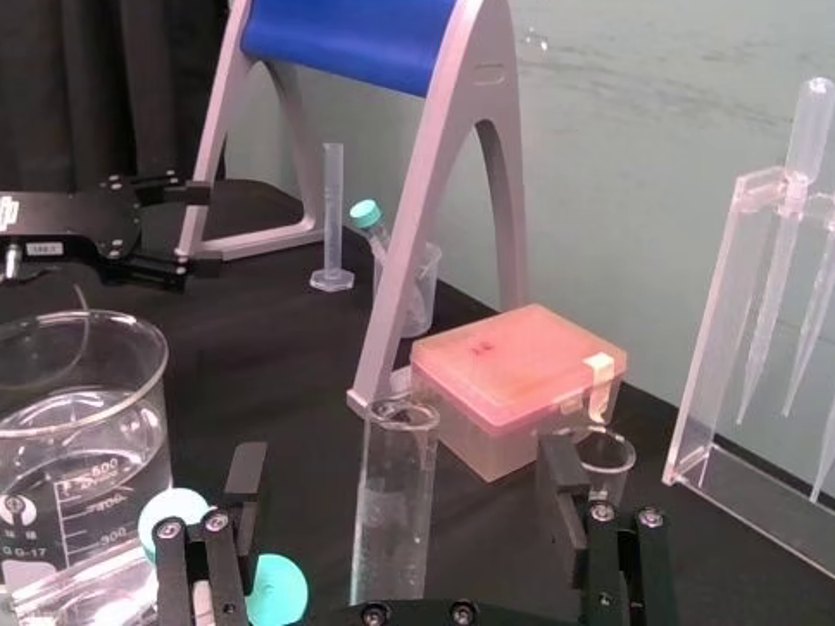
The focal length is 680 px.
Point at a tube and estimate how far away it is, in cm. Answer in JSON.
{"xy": [395, 497], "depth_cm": 16.5}
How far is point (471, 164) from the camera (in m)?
0.97
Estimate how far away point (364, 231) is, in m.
0.53
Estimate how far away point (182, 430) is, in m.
0.43
